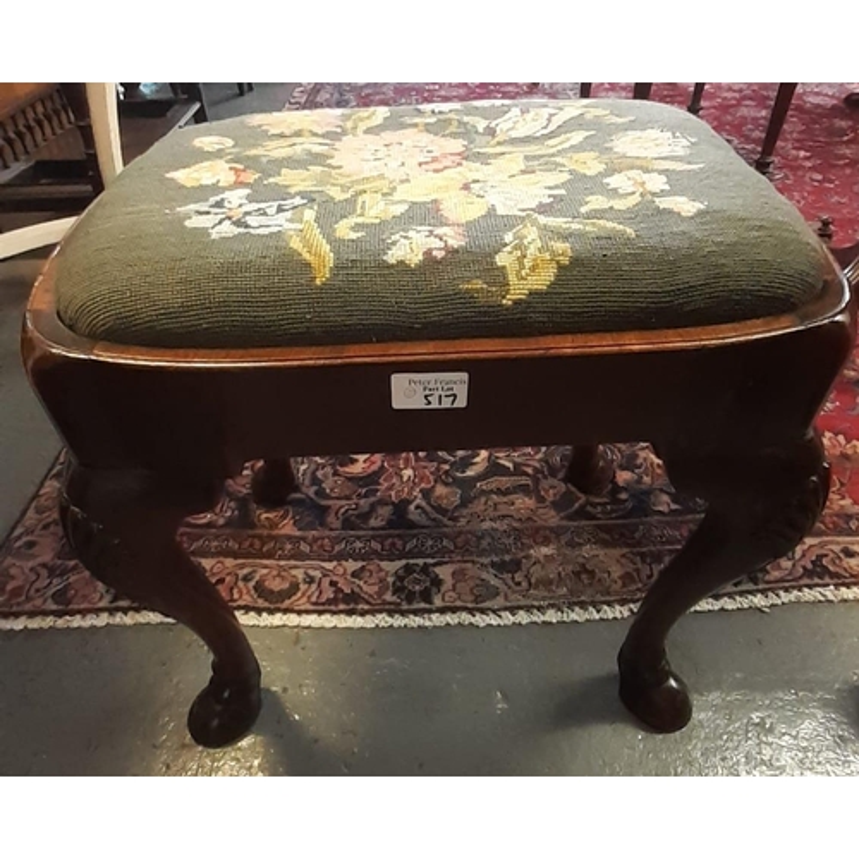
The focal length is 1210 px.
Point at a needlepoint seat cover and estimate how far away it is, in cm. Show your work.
Position in the image: (432, 229)
Edge pixels: (60, 249), (798, 213)
Apparent size = √((798 − 60)² + (249 − 213)²) = 739 px
Actual size ≈ 47.0 cm
Depth = focal length × actual size / apparent size = 1210 × 47.0 / 739 = 77.0 cm
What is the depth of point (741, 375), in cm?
75.0
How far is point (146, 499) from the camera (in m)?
0.795
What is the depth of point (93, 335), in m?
0.743
